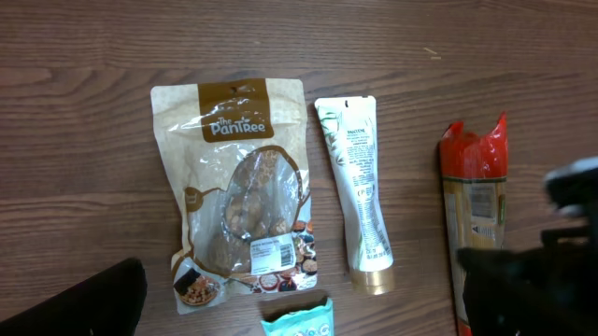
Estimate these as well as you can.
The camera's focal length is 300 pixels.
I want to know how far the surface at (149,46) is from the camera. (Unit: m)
Approximately 0.306 metres.
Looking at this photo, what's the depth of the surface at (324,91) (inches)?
Approximately 13.5 inches.
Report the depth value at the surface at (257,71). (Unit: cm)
Approximately 32.8 centimetres.
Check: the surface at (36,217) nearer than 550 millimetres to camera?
Yes.
